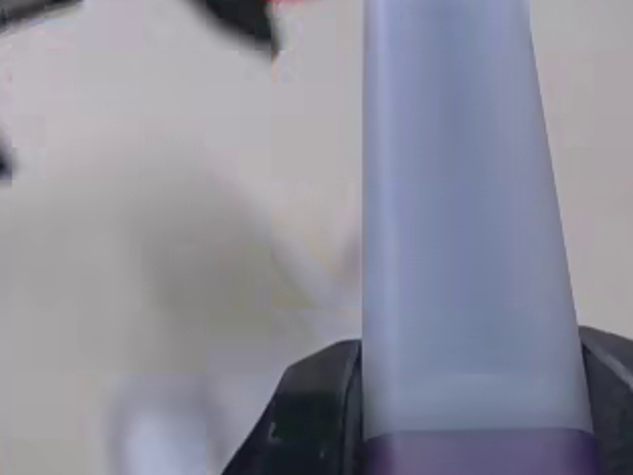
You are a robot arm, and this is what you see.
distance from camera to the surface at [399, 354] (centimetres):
8.6
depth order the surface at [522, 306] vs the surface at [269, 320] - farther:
surface at [269, 320]
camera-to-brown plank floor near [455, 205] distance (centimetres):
brown plank floor not found
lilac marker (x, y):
[449, 401]
